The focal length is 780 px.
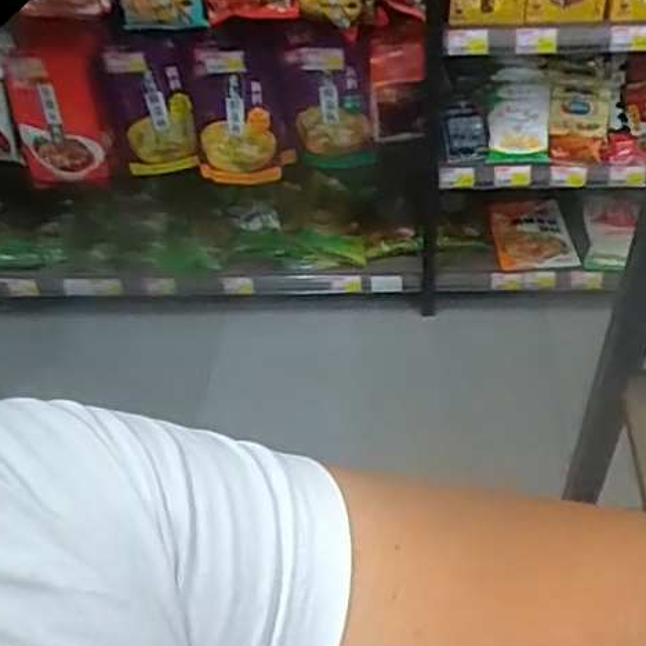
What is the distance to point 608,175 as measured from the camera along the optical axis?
5.598ft

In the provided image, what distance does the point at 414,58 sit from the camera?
147.5 centimetres

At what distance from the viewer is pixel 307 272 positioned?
1.781 metres

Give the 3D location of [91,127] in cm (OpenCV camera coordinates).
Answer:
(-42.0, -35.5, 144.2)

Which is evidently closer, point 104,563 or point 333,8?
point 104,563

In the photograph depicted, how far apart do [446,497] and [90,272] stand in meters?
1.643

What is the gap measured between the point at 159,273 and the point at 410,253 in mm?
574

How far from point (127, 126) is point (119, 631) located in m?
1.404

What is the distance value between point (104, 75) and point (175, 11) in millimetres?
201

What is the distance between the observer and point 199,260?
1790 millimetres

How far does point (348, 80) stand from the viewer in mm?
1415

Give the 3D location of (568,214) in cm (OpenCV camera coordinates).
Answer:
(61.7, -27.3, 195.9)

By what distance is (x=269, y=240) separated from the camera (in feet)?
5.861

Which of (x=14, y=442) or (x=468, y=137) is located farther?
(x=468, y=137)

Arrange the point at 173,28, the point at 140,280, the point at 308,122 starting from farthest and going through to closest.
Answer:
the point at 140,280 > the point at 308,122 > the point at 173,28

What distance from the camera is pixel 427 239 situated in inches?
71.27

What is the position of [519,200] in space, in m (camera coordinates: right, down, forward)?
(0.502, -0.312, 1.992)

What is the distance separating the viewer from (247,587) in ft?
0.657

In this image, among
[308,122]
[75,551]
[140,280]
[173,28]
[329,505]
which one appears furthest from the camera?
[140,280]

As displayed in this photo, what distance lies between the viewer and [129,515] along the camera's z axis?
0.193 meters

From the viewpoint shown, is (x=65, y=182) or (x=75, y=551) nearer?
(x=75, y=551)

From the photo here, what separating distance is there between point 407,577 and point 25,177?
1517mm

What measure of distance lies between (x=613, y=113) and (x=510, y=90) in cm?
22.9
